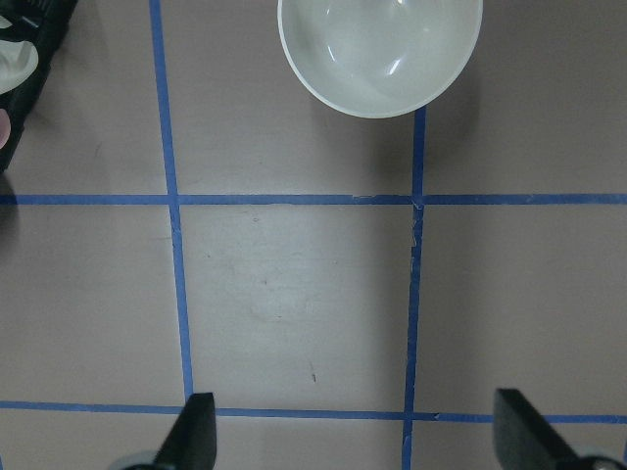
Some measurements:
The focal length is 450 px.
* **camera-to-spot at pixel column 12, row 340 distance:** 491 millimeters
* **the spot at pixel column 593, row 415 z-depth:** 490 millimeters
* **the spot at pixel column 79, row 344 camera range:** 489 millimeters
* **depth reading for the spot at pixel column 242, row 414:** 507 millimeters
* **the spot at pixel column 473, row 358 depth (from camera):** 476 millimeters
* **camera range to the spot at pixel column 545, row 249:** 439 millimeters
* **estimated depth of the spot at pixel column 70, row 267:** 463 millimeters
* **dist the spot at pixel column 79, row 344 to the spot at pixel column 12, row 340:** 75 millimeters
